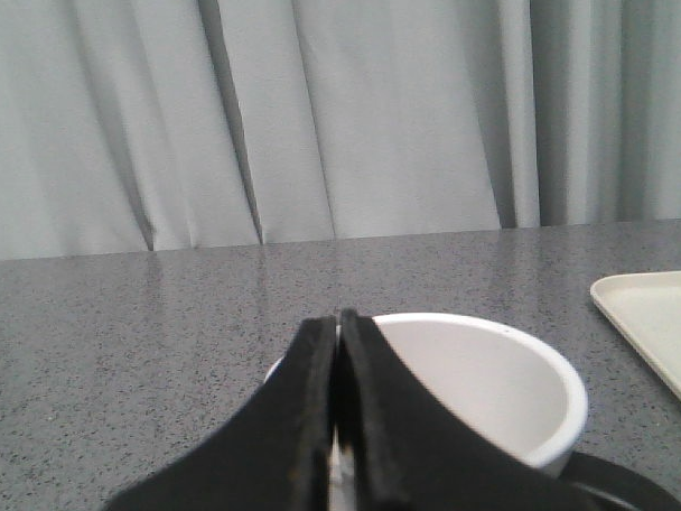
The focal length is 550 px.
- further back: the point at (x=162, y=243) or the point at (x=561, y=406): point at (x=162, y=243)
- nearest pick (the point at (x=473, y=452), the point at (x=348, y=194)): point at (x=473, y=452)
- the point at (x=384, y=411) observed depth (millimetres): 78
